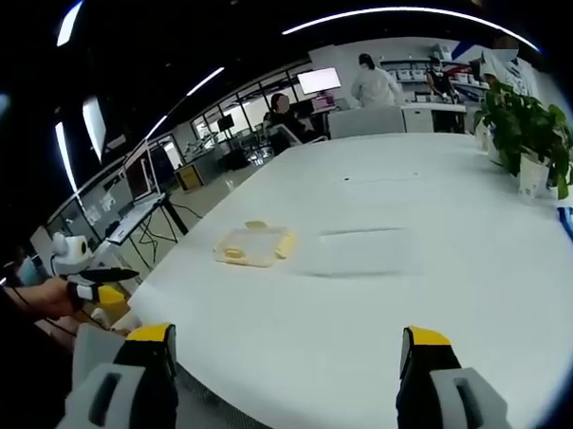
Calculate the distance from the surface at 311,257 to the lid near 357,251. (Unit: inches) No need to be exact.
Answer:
3 in
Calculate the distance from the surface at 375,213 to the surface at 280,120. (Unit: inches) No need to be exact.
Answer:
83 in
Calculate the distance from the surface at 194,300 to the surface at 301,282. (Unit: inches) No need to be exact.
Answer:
9 in
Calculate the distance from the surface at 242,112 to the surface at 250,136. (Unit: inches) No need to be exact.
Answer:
36 in
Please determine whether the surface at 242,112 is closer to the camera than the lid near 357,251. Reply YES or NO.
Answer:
NO
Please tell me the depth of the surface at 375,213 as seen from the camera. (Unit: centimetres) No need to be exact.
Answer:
39 cm
